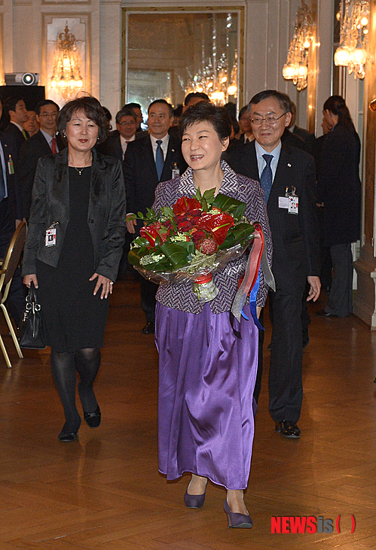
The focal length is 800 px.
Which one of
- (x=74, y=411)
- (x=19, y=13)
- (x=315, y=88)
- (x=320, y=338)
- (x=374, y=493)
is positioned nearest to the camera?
(x=374, y=493)

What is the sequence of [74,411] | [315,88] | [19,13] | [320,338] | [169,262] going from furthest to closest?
[19,13] → [315,88] → [320,338] → [74,411] → [169,262]

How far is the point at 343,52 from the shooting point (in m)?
8.43

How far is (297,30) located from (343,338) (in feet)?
20.3

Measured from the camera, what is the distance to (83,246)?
4258 mm

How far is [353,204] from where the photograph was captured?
843 cm

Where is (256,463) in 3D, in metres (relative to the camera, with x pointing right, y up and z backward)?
(0.35, -0.96, -4.05)

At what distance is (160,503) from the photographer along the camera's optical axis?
11.5 feet

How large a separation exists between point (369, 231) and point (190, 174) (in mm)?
5220

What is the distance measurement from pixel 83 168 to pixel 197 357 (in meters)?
1.50

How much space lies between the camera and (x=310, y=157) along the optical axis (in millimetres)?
4477

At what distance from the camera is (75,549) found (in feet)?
9.98

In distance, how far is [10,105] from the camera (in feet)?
32.6

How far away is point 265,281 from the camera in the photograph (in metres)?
3.43

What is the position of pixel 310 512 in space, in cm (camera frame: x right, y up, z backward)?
(53, -102, -342)

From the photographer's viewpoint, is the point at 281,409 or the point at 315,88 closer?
the point at 281,409

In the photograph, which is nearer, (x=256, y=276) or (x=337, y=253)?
(x=256, y=276)

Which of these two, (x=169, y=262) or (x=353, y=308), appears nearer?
(x=169, y=262)

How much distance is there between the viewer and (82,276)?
14.0ft

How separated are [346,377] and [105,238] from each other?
2.42m

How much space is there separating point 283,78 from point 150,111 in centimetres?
691

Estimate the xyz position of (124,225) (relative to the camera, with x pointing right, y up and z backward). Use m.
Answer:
(-0.35, 0.28, -4.45)

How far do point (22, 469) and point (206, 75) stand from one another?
37.2 feet
